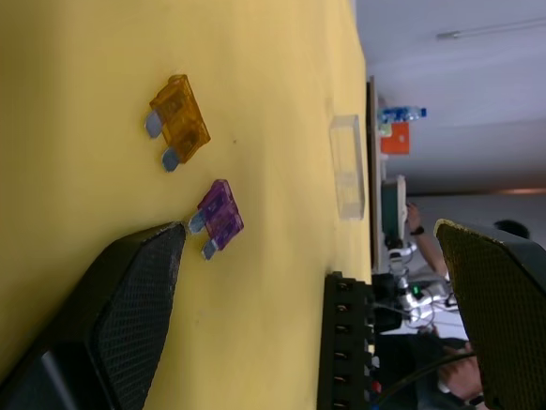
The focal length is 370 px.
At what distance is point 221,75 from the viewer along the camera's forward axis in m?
0.125

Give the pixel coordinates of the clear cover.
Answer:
(346, 164)

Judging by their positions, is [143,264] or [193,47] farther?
[193,47]

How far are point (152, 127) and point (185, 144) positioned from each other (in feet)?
0.036

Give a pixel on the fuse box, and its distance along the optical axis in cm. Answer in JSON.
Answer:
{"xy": [344, 344], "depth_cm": 25.1}

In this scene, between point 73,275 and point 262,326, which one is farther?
point 262,326

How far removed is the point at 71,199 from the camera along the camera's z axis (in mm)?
71

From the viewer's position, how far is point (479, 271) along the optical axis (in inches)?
3.11

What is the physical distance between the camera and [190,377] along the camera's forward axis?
0.100 meters

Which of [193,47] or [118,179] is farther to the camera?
[193,47]

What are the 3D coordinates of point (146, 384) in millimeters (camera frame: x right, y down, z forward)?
(-25, 36, 74)

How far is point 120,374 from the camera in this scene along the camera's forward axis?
63mm

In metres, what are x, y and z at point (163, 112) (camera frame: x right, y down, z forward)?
(-0.027, -0.023, 0.093)

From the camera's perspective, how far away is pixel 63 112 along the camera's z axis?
2.72 inches

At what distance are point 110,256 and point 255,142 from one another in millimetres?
93

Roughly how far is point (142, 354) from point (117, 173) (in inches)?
1.51

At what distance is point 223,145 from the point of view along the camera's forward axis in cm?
12.5

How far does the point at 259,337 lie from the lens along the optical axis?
5.82 inches

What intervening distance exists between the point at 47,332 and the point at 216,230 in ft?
0.205
